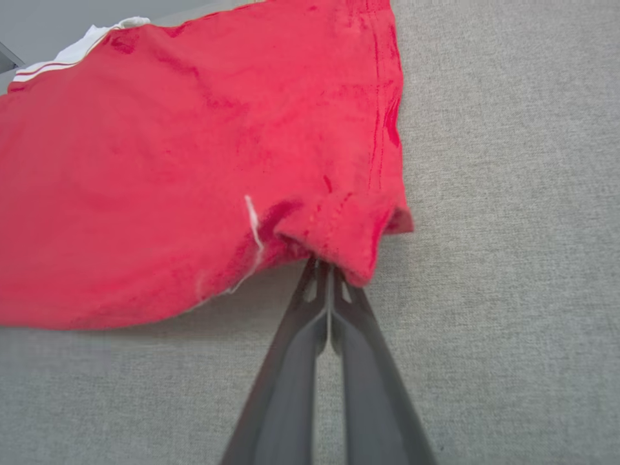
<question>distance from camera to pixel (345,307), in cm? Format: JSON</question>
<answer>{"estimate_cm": 8.2}</answer>
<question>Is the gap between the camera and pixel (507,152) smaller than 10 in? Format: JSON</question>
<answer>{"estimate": true}</answer>
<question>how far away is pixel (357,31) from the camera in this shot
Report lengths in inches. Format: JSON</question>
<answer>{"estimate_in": 9.2}</answer>
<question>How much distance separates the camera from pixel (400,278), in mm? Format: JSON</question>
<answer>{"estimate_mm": 161}</answer>
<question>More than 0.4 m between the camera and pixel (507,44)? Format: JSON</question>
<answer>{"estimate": false}</answer>
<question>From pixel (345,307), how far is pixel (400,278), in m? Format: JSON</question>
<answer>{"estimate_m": 0.087}</answer>
